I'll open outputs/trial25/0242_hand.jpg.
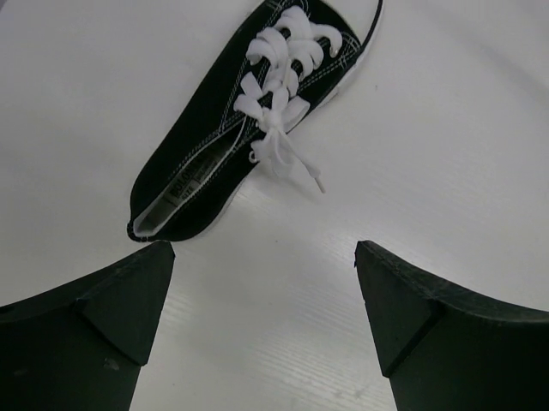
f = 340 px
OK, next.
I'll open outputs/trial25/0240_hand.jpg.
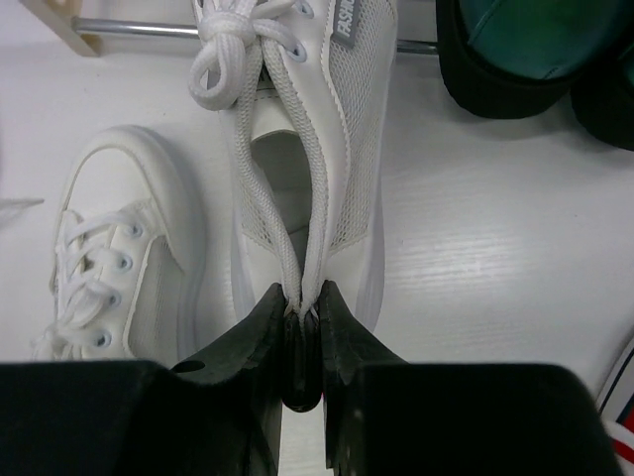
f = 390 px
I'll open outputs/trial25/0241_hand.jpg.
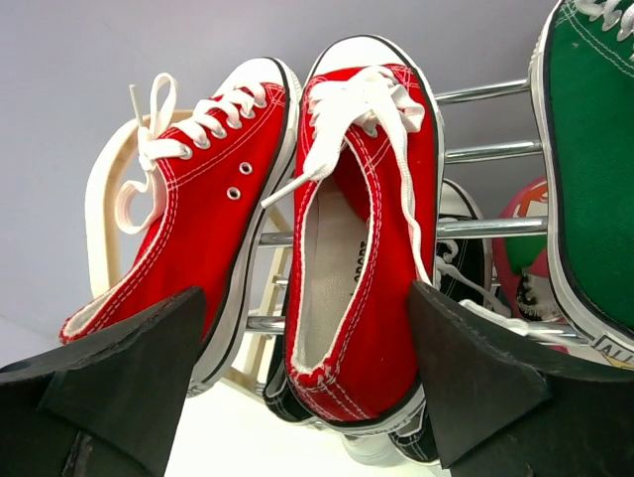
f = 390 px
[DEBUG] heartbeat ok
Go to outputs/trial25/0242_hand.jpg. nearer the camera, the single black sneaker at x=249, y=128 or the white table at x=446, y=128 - The single black sneaker
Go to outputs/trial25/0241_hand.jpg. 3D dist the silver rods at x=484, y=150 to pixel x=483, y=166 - 0.145 m
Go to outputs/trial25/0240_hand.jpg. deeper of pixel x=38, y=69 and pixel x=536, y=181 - Pixel x=38, y=69
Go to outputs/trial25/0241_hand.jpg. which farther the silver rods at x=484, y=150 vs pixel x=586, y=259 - The silver rods at x=484, y=150
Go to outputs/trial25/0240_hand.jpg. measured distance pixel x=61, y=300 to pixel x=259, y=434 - 0.169 m
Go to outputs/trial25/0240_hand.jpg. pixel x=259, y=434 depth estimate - 0.073 m
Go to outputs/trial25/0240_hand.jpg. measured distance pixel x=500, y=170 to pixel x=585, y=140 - 0.058 m
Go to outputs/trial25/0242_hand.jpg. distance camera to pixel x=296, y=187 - 0.275 m
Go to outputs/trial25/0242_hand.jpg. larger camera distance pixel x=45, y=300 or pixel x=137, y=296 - Pixel x=137, y=296
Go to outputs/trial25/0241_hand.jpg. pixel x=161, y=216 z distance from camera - 0.200 m
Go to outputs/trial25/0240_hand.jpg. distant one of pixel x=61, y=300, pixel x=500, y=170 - Pixel x=500, y=170
